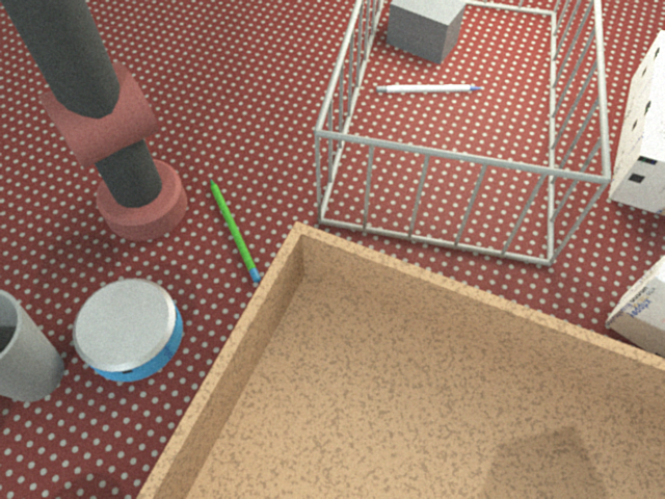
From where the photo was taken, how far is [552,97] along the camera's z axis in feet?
2.070

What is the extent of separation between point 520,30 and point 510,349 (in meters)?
0.452

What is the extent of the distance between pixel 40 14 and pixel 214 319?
0.272 meters

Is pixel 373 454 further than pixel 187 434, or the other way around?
pixel 373 454

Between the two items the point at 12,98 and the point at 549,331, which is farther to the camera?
the point at 12,98

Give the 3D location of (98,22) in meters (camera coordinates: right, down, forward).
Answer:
(-0.309, -0.299, 0.712)

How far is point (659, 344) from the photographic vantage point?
1.507 ft

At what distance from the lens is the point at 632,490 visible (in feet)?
1.362

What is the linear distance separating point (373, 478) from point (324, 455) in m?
0.042

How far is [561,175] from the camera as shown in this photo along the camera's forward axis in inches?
16.24

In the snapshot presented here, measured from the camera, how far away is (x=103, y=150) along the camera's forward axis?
43.1 centimetres

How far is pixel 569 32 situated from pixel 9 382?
73.1 cm

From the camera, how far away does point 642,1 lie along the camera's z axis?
73.6 centimetres

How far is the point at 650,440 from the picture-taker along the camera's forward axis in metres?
0.434

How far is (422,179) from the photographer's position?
0.453 meters

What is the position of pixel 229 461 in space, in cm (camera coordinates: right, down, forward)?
(-8.1, 16.7, 42.6)

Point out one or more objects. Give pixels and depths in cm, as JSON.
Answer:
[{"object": "block", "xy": [425, 27], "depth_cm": 64.1}, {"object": "pen", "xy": [235, 233], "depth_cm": 53.2}, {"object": "can", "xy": [128, 330], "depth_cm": 44.9}]

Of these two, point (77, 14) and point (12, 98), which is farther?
point (12, 98)
